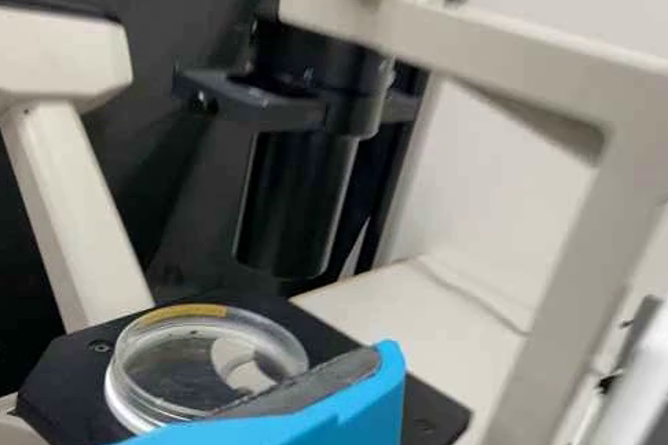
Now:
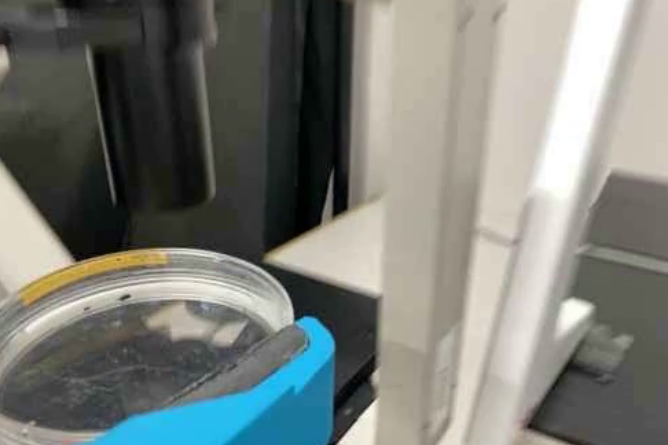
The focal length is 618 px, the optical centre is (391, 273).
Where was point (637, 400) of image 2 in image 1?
out of view
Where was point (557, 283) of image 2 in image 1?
[647, 434]
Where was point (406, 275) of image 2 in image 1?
[523, 402]
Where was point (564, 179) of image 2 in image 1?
out of view
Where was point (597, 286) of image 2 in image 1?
hidden
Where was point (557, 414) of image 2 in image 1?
out of view
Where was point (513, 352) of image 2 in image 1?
out of view
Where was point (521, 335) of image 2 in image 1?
out of view
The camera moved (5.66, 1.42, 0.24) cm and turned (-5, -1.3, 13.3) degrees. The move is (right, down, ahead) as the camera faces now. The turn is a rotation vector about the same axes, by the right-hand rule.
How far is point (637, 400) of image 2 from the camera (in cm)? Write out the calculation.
In image 1: out of view, so can't triangulate
Estimated depth ≈ 35.3 cm
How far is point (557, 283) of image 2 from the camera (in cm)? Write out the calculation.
In image 1: (647, 434)
Lens distortion: small
Corrected for the turn = (647, 434) rotated by (5, 1.3, -13.3) degrees = (684, 315)
Disparity in x = 684 - 557 = 127 px
Pixels from centre = 684 - 391 = 293 px
Depth = (focal length · move right - pixels from centre · move ahead) / disparity = (618 · 5.66 - 293 · 0.24) / 127 = (3497.88 - 70.32) / 127 = 3427.56 / 127 = 27.0 cm
